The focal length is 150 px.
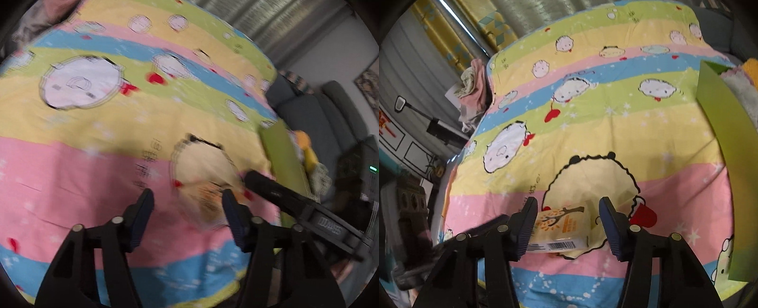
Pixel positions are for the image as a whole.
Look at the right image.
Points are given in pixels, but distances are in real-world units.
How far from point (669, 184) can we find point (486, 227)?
22.0 centimetres

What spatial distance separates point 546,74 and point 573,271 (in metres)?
0.596

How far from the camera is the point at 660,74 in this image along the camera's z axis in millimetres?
250

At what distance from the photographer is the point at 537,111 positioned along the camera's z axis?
364 mm

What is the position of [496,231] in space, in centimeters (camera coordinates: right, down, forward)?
(-4.2, 4.5, 7.0)

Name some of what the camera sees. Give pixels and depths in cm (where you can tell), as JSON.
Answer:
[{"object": "green box", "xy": [725, 142]}, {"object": "striped cartoon bedsheet", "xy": [593, 122], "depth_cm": 24.8}, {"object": "pale yellow tissue pack", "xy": [563, 227]}]

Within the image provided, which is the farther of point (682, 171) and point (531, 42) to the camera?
point (531, 42)

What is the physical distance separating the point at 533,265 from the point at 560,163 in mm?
154

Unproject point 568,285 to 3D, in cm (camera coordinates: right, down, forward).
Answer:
(0.0, 13.9, 11.0)

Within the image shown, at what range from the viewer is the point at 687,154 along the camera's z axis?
143mm

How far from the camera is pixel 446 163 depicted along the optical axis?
66.05 inches

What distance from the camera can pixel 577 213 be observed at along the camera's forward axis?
0.140 metres

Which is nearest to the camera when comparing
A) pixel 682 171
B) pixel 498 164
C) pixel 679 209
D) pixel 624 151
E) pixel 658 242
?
pixel 658 242

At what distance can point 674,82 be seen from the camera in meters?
0.220

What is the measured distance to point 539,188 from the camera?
219 millimetres

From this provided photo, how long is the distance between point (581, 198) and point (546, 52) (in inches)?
22.03

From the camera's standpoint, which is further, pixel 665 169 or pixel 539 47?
pixel 539 47

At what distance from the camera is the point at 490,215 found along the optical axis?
0.754ft
